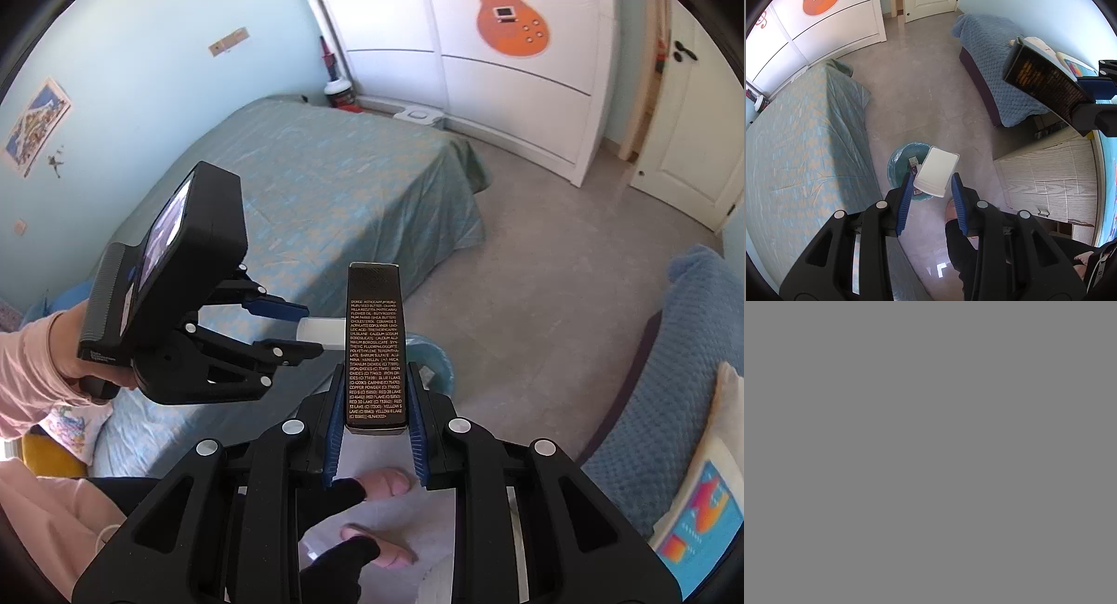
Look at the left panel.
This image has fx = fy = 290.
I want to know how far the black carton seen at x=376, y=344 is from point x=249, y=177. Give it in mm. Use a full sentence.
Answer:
The actual distance between the black carton seen at x=376, y=344 and point x=249, y=177 is close to 992 mm.
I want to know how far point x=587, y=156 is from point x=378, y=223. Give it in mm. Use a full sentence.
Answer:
The actual distance between point x=587, y=156 and point x=378, y=223 is close to 1100 mm.
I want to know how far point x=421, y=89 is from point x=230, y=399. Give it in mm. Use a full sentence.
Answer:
The actual distance between point x=421, y=89 and point x=230, y=399 is close to 1810 mm.
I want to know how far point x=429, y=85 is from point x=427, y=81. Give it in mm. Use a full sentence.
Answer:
The actual distance between point x=429, y=85 and point x=427, y=81 is close to 25 mm.
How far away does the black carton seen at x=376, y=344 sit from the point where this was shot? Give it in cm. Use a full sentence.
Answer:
Measured from the camera, the black carton seen at x=376, y=344 is 11.5 cm away.
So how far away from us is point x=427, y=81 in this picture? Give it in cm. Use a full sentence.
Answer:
Relative to the camera, point x=427, y=81 sits at a depth of 124.8 cm.
